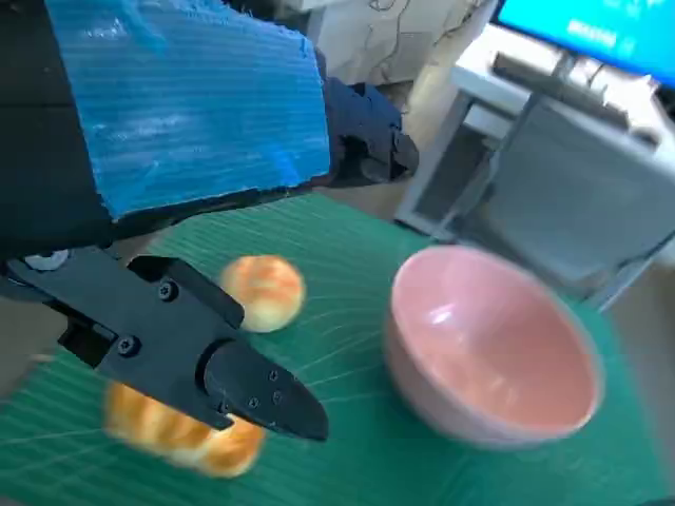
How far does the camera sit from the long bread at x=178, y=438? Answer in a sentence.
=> Measured from the camera, the long bread at x=178, y=438 is 0.248 m away.
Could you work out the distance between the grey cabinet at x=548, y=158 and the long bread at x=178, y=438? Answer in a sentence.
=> The direct distance between the grey cabinet at x=548, y=158 and the long bread at x=178, y=438 works out to 1.010 m.
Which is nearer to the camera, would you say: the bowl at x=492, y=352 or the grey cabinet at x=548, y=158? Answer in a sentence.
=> From the camera's viewpoint, the closer of the bowl at x=492, y=352 and the grey cabinet at x=548, y=158 is the bowl.
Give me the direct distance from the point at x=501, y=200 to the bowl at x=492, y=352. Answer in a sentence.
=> Taking depth into account, the point at x=501, y=200 and the bowl at x=492, y=352 are 0.791 m apart.
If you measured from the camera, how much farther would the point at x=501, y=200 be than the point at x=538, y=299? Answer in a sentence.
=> Depth-wise, the point at x=501, y=200 exceeds the point at x=538, y=299 by 0.709 m.
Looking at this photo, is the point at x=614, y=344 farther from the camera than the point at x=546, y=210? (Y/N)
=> N
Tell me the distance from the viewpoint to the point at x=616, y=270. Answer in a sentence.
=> From where the picture was taken, the point at x=616, y=270 is about 1.041 m away.
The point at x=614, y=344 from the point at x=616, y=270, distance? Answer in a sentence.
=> Measured in 3D, the distance from the point at x=614, y=344 to the point at x=616, y=270 is 0.601 m.
